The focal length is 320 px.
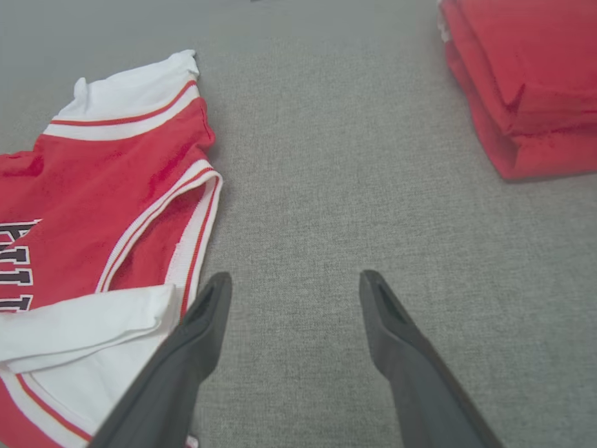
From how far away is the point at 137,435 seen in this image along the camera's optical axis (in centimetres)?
5.3

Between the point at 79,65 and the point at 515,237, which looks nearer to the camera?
the point at 515,237

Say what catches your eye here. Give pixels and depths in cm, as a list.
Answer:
- white sleeve (73, 325): 16.0 cm

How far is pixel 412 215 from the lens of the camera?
164 mm

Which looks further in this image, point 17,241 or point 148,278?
point 17,241

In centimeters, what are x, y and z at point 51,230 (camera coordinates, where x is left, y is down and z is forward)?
(16.4, 0.4, 20.5)

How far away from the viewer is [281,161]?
0.199m

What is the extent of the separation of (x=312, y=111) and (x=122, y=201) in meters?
0.137

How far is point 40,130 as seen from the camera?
0.988 feet

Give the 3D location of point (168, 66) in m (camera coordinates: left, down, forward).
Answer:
(0.114, -0.137, 0.288)

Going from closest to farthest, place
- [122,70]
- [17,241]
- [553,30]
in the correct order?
[553,30]
[17,241]
[122,70]

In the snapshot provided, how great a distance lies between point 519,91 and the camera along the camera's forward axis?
15.3 centimetres

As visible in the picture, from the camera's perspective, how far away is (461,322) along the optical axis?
137 mm

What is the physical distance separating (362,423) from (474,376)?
0.166ft

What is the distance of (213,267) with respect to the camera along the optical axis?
0.574ft

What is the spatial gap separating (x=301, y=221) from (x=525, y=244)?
0.353ft

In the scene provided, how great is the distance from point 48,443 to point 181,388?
0.496 feet

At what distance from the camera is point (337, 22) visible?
0.271 meters
